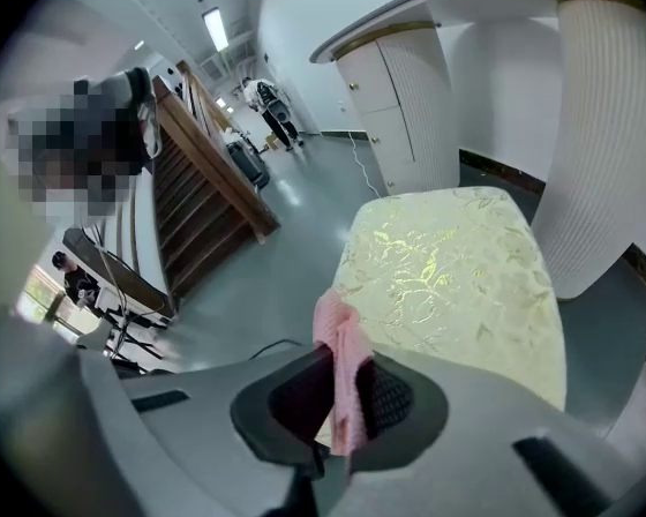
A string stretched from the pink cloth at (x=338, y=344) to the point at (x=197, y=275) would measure 183 cm.
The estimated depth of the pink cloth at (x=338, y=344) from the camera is 10 cm.
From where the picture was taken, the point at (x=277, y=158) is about 303 cm away.
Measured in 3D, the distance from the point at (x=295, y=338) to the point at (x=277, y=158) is 333 cm.
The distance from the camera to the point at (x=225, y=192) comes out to 104 cm.
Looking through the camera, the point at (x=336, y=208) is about 109 cm away.
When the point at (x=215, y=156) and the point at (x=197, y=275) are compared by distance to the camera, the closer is the point at (x=215, y=156).
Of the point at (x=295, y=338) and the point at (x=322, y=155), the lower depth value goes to the point at (x=295, y=338).
